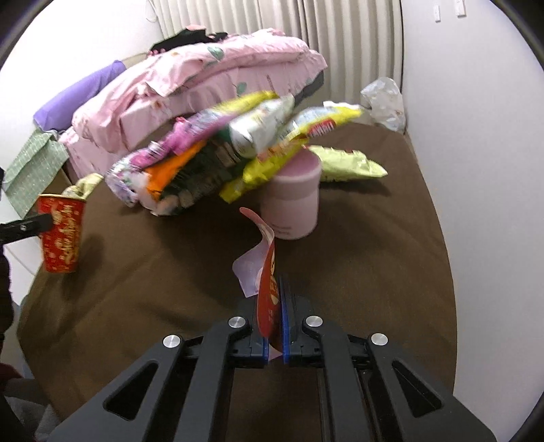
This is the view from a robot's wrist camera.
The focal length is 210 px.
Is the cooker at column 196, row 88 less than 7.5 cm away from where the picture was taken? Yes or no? no cooker in view
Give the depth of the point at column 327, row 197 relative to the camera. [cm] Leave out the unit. 21.6
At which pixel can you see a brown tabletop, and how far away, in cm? column 374, row 272, 15.8 cm
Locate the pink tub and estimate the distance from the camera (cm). column 292, row 201, 15.5 cm
